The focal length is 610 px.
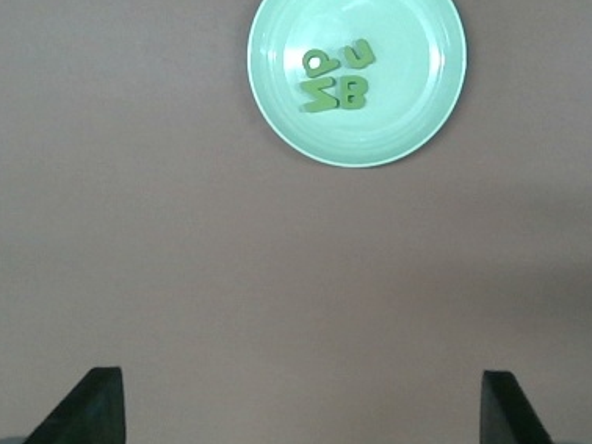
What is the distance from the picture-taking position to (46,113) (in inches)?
24.03

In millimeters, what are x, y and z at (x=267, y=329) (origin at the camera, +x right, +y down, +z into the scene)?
(-28, 107, 624)

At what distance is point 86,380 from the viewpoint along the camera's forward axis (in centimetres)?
14.8

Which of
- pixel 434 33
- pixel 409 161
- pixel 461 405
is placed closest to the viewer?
pixel 434 33

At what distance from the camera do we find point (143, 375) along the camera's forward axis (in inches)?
25.55

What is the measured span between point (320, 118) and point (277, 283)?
0.558ft

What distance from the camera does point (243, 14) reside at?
57.0cm

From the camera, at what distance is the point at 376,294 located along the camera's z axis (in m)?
0.605

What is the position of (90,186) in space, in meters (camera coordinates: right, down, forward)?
(-0.204, -0.036, 0.619)

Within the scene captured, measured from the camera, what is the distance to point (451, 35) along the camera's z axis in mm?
531

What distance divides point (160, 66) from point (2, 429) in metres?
0.419

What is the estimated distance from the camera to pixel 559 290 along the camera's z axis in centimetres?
58.3

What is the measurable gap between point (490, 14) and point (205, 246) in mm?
355

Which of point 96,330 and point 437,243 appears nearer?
point 437,243

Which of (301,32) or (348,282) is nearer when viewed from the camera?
(301,32)

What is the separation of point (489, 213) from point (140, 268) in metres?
0.351

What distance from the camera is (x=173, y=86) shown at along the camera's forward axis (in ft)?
1.939

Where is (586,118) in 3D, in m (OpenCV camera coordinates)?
(0.276, -0.098, 0.550)

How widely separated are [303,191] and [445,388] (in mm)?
245

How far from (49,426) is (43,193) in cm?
54.3

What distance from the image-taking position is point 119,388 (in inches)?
6.42

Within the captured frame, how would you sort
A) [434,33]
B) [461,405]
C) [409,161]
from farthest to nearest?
[461,405], [409,161], [434,33]

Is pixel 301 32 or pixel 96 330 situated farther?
pixel 96 330
